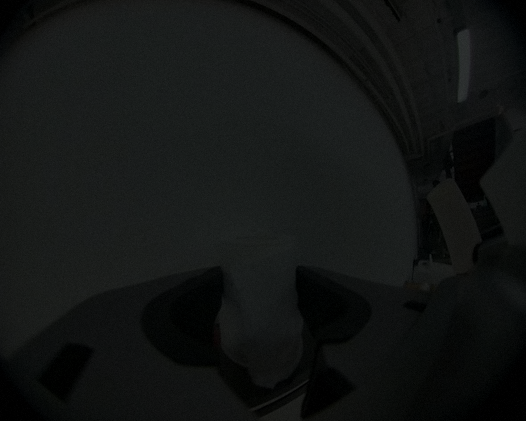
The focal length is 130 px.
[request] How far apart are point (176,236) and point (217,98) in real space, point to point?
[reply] About 17.9 cm
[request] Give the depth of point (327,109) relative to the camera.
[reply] About 28.9 cm
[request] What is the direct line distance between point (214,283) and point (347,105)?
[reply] About 68.7 cm
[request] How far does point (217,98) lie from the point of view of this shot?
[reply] About 13.9 cm
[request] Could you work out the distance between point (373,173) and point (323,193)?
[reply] About 36.7 cm
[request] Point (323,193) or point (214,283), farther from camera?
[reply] Point (323,193)
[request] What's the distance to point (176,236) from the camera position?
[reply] About 10.7 cm
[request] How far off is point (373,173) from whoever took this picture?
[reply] About 39.7 cm
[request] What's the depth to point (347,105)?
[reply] About 40.5 cm
